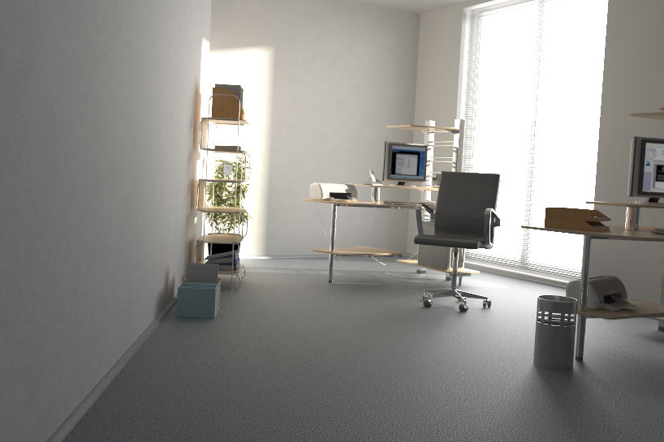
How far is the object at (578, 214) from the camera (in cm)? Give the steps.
Edge pixels: (545, 215), (609, 217)
True size: about 37.5 cm
Apparent size = sqrt((609 - 545)^2 + (217 - 215)^2) = 64 px
Focal length: about 720 px
Distance = focal length * true size / apparent size = 720 * 37.5 / 64 = 421.9 cm
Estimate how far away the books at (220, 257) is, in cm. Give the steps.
Edge pixels: (205, 260), (238, 256)
True size: about 28.3 cm
Apparent size = sqrt((238 - 205)^2 + (260 - 256)^2) = 33 px
Distance = focal length * true size / apparent size = 720 * 28.3 / 33 = 617.5 cm
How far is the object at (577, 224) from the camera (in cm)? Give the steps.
Edge pixels: (544, 224), (608, 226)
True size: about 37.3 cm
Apparent size = sqrt((608 - 544)^2 + (226 - 224)^2) = 64 px
Distance = focal length * true size / apparent size = 720 * 37.3 / 64 = 419.6 cm
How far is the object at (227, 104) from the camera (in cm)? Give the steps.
Edge pixels: (228, 85), (228, 119)
True size: about 28.3 cm
Apparent size = 119 - 85 = 34 px
Distance = focal length * true size / apparent size = 720 * 28.3 / 34 = 599.3 cm
